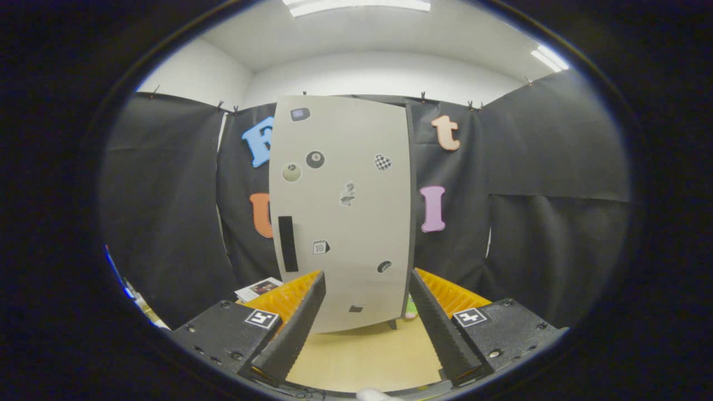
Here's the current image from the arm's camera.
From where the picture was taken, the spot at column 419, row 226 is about 95.8 cm away.
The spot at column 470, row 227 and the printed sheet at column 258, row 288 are 121.9 cm apart.
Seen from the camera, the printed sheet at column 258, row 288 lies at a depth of 66.7 cm.
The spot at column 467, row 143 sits 91.3 cm from the camera.
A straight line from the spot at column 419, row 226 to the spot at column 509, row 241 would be 56.8 cm long.
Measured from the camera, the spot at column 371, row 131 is 34.9 cm away.
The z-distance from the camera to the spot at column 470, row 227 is 91.9 cm.
